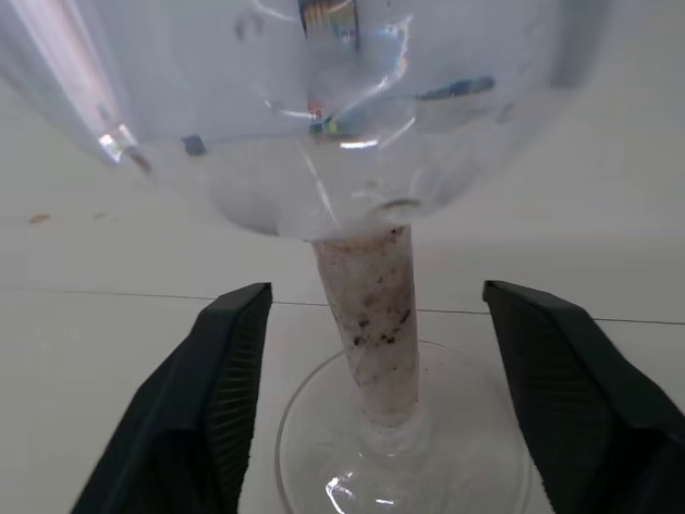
Depth of point (347, 448) minus depth of point (548, 339)? (in cm)
6.2
Quick one: depth of point (522, 414)? (in cm)
8.4
Give me the direct distance from point (504, 345) to point (363, 366). (in cm)
3.3
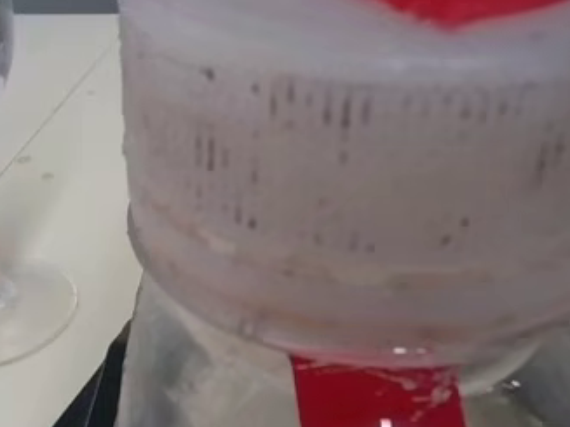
Depth of point (75, 335) minus depth of point (569, 309)? (in cm)
21.1
Quick one: depth of point (77, 222)? (in cm)
34.8
Give me the direct distance from point (27, 220) to point (21, 189). (in cm)
3.5
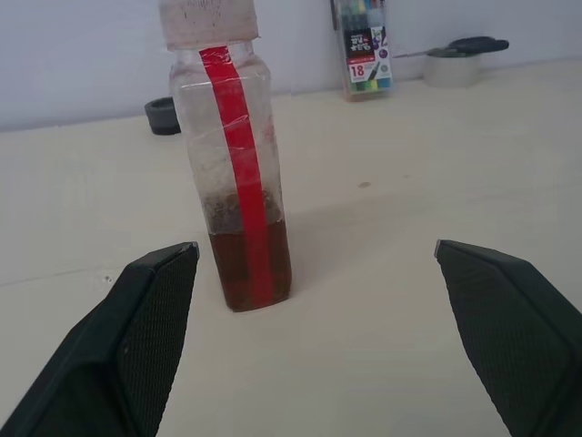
Depth of the reddish-brown drink seen at (246, 269) minus depth of point (475, 318)? (in cm)
11.2
Quick one: depth of point (246, 141)? (in cm)
16.2
Give me the direct distance from point (139, 421) to the reddish-brown drink seen at (246, 269). (in cm)
13.1
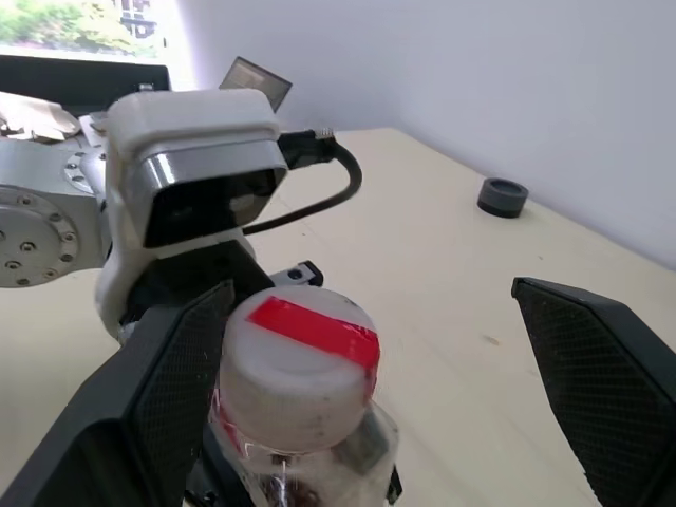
Quick one: depth of point (187, 180)? (in cm)
11.1
Give me the direct distance from point (164, 373) to the white cap seen at (301, 364). (in cm)
3.6
